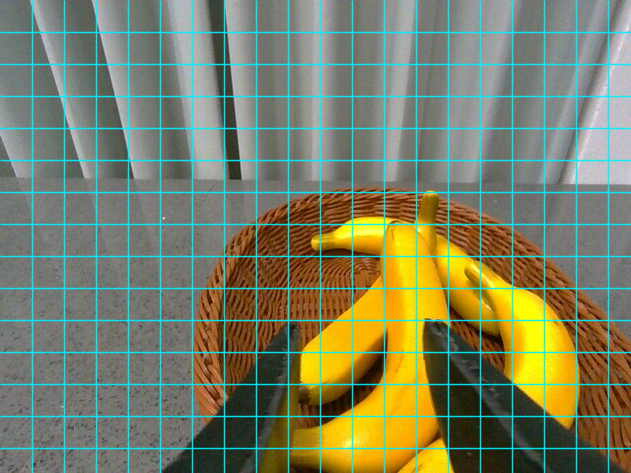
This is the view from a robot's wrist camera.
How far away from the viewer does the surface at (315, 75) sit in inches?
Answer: approx. 22.1 inches
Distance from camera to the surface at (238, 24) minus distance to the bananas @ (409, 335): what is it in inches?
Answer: approx. 11.7 inches
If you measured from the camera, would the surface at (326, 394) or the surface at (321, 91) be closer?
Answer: the surface at (326, 394)
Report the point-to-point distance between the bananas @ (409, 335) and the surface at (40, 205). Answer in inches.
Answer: approx. 21.4 inches
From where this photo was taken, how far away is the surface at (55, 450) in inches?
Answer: approx. 9.4 inches
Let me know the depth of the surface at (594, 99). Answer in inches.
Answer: approx. 22.4 inches
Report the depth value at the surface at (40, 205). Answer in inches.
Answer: approx. 21.2 inches
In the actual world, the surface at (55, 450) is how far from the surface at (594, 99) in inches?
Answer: approx. 29.1 inches
